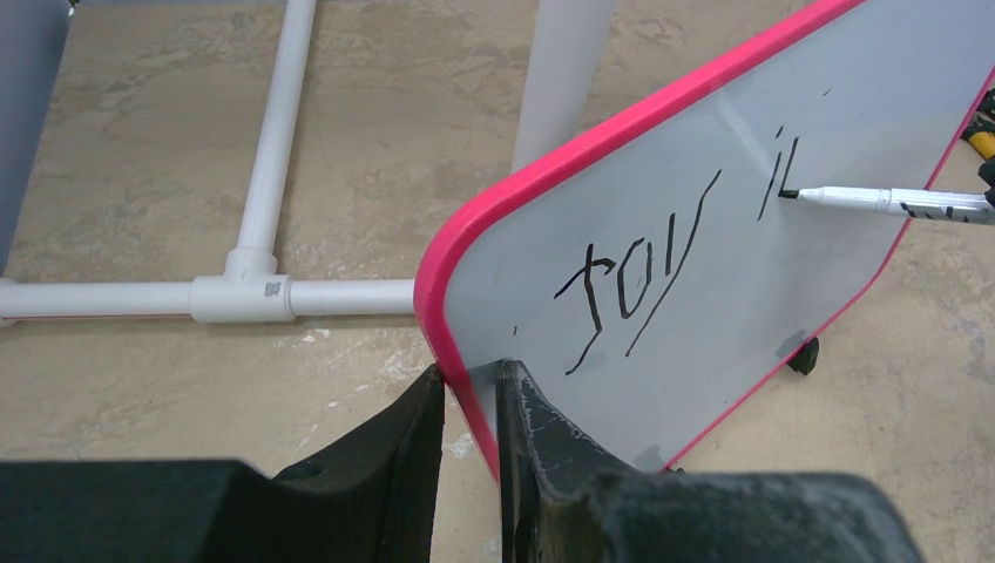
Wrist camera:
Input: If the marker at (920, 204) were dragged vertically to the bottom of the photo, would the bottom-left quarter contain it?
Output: No
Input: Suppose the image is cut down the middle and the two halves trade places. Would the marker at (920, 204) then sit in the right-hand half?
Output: No
